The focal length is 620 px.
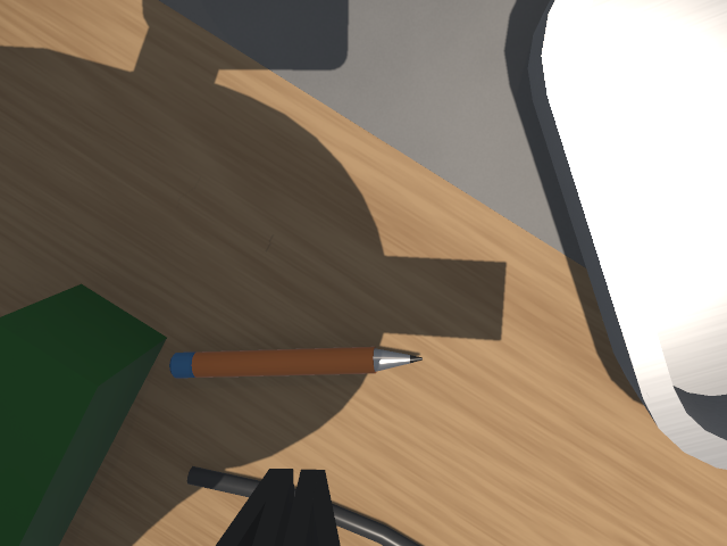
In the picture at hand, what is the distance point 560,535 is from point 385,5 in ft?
0.586

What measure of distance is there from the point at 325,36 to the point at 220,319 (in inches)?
3.82

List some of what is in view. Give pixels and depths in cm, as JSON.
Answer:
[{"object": "block", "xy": [63, 405], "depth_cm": 17.8}, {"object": "pen", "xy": [286, 362], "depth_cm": 20.0}]

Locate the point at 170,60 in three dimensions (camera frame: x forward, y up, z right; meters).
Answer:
(0.192, 0.066, -0.060)

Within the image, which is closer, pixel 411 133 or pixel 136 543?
pixel 411 133

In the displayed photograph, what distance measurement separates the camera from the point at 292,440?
21.6cm

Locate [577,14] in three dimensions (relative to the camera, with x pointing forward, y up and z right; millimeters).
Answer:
(141, 59, 49)

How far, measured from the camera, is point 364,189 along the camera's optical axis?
0.630 feet

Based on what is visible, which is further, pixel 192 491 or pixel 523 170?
pixel 192 491

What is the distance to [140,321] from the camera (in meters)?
0.215

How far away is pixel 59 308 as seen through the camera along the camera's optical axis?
196 mm

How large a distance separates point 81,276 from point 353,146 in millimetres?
106

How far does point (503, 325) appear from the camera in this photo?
195 millimetres

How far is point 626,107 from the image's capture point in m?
0.172

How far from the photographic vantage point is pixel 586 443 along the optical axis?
0.199m

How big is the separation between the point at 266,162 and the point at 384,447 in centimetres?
10.3

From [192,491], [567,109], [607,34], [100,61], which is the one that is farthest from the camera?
[192,491]

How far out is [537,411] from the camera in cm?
19.9
